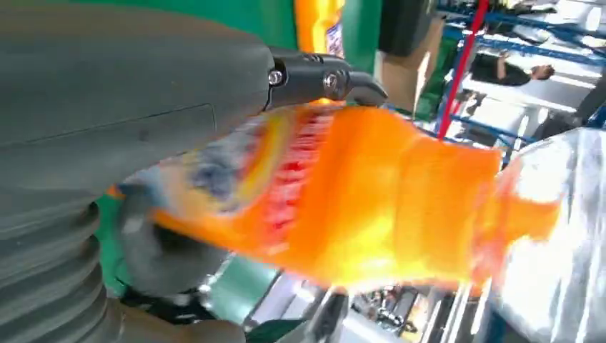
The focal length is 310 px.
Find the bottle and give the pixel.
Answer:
[371,193]

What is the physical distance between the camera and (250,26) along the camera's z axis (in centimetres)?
40.1
